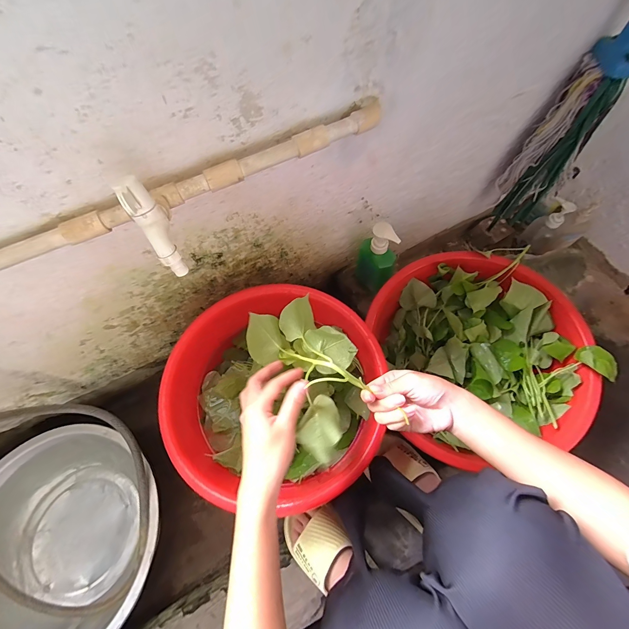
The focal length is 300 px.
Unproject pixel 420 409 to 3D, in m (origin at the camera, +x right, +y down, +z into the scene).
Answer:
(0.119, 0.107, 0.334)

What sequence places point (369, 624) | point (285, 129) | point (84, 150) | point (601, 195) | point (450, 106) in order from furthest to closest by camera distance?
1. point (601, 195)
2. point (450, 106)
3. point (285, 129)
4. point (84, 150)
5. point (369, 624)

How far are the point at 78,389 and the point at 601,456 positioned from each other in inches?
48.77

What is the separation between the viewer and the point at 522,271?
1.864 ft

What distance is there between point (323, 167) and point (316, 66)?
13.9 centimetres

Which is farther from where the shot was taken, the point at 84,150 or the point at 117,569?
the point at 117,569

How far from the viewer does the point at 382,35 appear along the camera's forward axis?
33.9 cm

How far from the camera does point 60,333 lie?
0.510 m

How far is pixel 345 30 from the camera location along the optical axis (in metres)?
0.320

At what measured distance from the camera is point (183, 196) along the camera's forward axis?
35.5cm

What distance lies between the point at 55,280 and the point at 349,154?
469mm

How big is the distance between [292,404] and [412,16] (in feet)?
1.467

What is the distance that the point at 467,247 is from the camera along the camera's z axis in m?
0.928

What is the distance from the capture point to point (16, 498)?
67.9 cm

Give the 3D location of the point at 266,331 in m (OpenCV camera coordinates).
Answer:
(-0.061, 0.022, 0.377)

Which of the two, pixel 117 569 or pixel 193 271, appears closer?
pixel 193 271

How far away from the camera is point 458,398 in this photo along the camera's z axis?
12.93 inches

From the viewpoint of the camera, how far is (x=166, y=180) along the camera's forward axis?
365 mm

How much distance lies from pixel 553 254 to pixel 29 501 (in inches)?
54.12

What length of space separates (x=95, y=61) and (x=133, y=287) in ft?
1.056

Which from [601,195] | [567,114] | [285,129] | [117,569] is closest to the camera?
[285,129]

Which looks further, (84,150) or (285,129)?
(285,129)

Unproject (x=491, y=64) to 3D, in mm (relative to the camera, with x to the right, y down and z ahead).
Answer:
(273, -386, 456)
